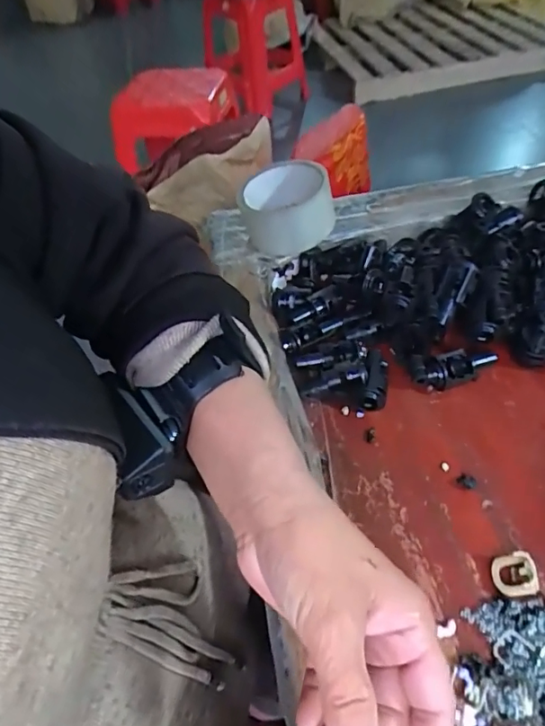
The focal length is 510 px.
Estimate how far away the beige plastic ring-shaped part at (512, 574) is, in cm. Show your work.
Edge pixels: (490, 574), (538, 574)
Actual span ~ 2.8 cm
Span in pixels = 538 - 490 = 48 px
Distance from the camera = focal length * actual span / span in pixels = 510 * 2.8 / 48 = 29.8 cm
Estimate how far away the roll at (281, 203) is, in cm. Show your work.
Edge pixels: (286, 161), (286, 257)
Actual span ~ 9.5 cm
Span in pixels = 257 - 161 = 96 px
Distance from the camera = focal length * actual span / span in pixels = 510 * 9.5 / 96 = 50.5 cm
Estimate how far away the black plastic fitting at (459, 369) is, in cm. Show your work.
Edge pixels: (409, 372), (497, 359)
Actual span ~ 6.9 cm
Span in pixels = sqrt((497 - 409)**2 + (372 - 359)**2) = 89 px
Distance from the camera = focal length * actual span / span in pixels = 510 * 6.9 / 89 = 39.5 cm
